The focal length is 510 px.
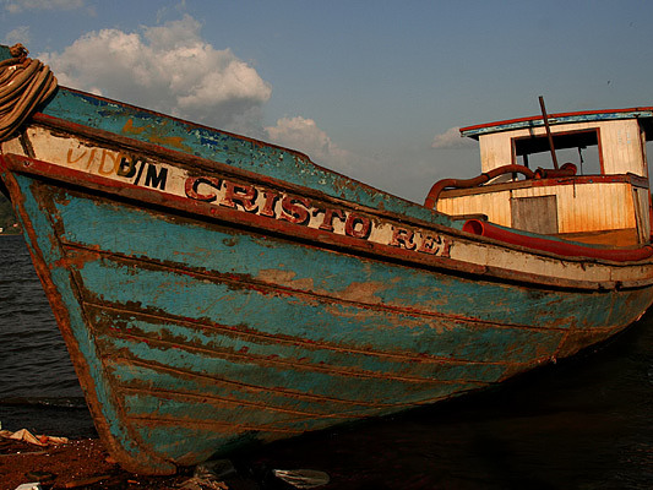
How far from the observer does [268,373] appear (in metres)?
3.54

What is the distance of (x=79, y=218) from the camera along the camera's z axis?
2.94 m

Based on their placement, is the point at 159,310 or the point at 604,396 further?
the point at 604,396

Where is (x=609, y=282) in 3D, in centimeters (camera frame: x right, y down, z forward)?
(305, 40, 561)

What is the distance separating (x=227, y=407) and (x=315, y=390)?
0.65 m

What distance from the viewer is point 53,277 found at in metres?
2.99

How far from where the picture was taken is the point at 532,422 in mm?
4890

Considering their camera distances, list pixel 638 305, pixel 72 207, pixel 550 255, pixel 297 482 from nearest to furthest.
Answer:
pixel 72 207 < pixel 297 482 < pixel 550 255 < pixel 638 305

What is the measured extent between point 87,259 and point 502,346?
3498 mm

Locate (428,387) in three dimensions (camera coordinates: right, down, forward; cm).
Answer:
(86, 121, 437)

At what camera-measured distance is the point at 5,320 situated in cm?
1108

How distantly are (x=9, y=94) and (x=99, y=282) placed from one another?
1135 millimetres

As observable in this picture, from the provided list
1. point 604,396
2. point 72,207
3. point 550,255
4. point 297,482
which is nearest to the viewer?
point 72,207

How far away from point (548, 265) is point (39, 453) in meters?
4.52

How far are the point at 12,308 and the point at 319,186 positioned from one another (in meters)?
12.5

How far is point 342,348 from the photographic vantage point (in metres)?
3.71

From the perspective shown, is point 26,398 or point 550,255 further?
point 26,398

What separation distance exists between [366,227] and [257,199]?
82 centimetres

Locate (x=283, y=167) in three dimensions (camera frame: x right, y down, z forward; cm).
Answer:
(-28, -51, 336)

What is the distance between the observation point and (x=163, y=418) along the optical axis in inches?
133

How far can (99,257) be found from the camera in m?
3.02

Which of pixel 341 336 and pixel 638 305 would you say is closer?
pixel 341 336

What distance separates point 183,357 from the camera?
3.29 metres
